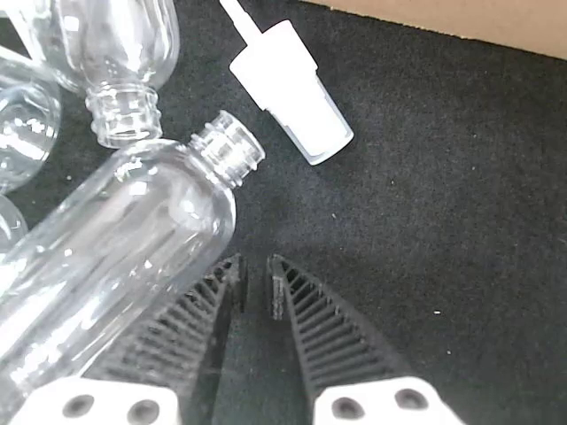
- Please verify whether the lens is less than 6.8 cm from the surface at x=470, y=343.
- no
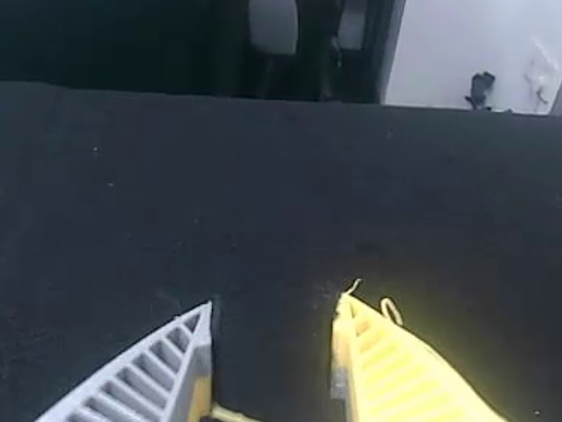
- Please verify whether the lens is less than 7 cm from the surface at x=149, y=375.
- no
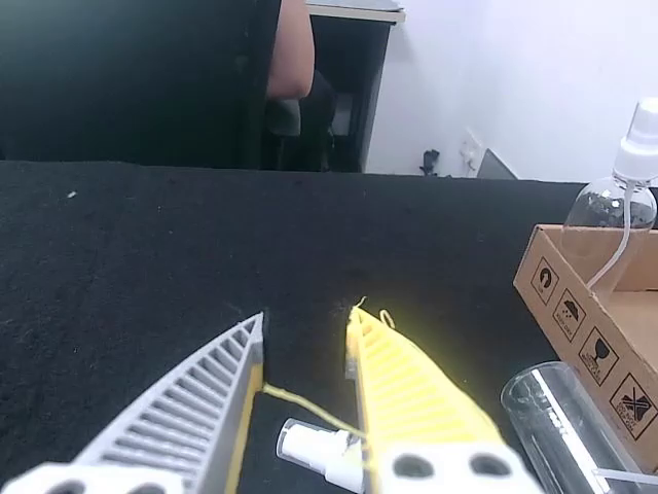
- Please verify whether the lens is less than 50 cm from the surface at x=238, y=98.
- no
